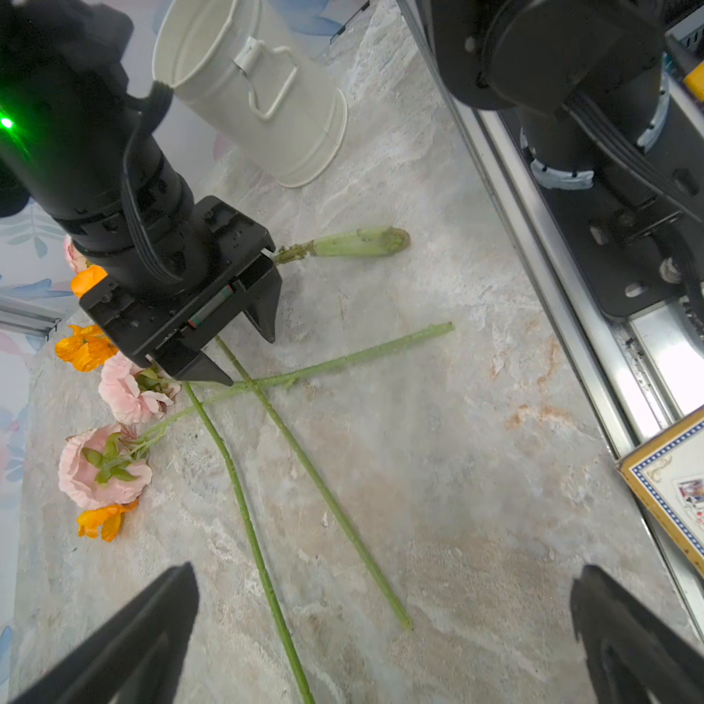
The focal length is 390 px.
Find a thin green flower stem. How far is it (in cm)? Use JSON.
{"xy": [296, 448], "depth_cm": 29.7}
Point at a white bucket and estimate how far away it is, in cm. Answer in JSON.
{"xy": [269, 98], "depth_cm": 27.9}
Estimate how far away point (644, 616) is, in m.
0.074
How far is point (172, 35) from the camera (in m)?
0.293
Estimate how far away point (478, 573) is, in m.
0.214
